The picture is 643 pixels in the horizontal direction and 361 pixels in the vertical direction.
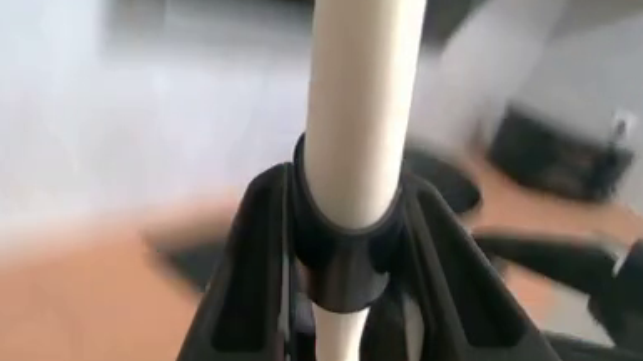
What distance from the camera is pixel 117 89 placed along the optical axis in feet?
2.452

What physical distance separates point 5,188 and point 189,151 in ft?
1.057

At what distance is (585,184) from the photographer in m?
1.632

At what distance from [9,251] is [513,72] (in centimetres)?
145.5

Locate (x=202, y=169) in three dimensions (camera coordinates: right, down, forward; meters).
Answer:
(-0.221, -0.019, 0.998)

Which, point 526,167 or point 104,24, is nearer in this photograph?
point 104,24

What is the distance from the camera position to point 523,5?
1.451 metres

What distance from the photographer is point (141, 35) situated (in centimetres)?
73.5

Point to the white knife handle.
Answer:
(353, 89)

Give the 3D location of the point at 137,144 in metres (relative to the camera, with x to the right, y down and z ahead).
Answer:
(-0.286, -0.055, 0.832)

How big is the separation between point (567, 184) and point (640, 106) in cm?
29.9

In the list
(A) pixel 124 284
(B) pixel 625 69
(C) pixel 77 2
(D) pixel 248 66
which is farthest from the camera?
(B) pixel 625 69

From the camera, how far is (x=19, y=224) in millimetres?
718

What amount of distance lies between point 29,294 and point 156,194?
0.296 meters

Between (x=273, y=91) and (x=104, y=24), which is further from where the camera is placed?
(x=273, y=91)

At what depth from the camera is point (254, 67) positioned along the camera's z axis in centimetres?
96.8

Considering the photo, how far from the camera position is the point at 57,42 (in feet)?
2.100

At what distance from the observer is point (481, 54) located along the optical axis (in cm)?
145.9
